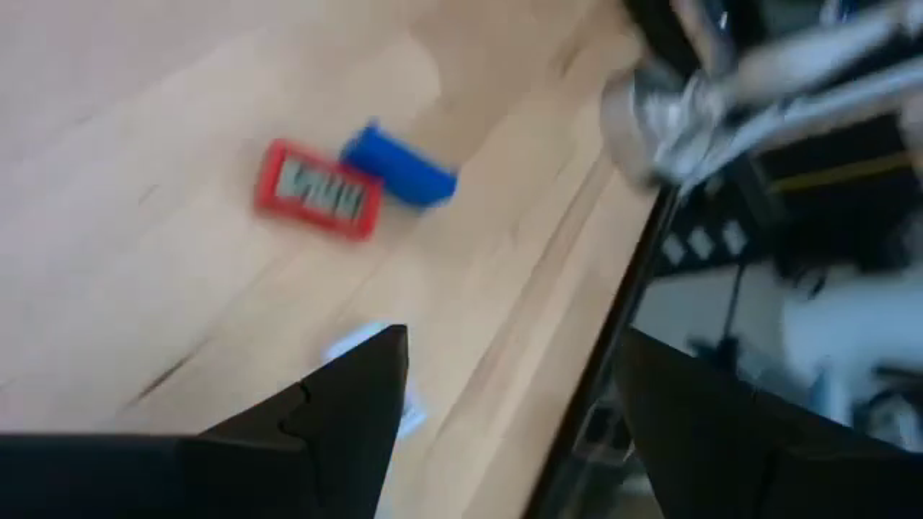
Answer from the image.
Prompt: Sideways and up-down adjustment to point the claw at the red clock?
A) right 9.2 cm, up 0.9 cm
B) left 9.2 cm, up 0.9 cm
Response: B

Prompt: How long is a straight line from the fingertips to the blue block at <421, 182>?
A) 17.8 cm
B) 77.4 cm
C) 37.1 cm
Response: A

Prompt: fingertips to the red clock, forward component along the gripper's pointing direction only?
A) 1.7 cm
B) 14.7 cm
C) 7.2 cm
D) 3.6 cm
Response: B

